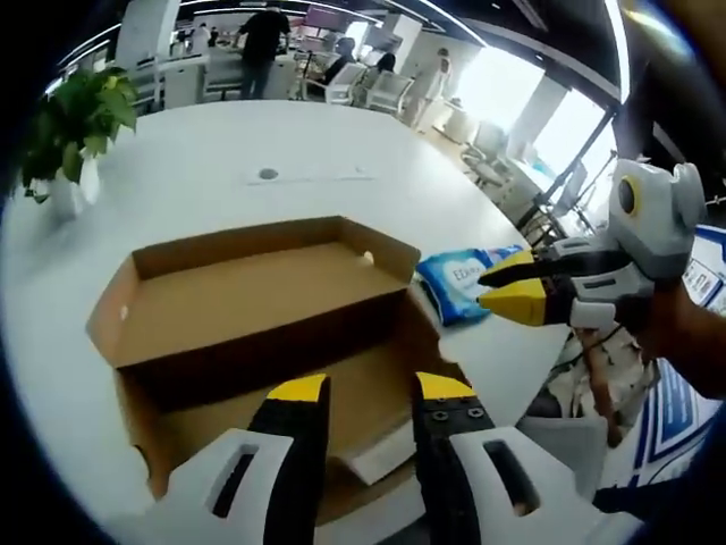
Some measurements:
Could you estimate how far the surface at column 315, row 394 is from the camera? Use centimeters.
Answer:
8.4 centimeters
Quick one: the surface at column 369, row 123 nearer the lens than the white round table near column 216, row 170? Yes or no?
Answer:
no
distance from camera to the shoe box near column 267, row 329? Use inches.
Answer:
6.6 inches
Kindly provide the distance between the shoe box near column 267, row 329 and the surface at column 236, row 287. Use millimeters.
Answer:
77 millimeters
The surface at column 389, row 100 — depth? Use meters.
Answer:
2.443 meters
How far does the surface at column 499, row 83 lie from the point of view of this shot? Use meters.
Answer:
3.134 meters
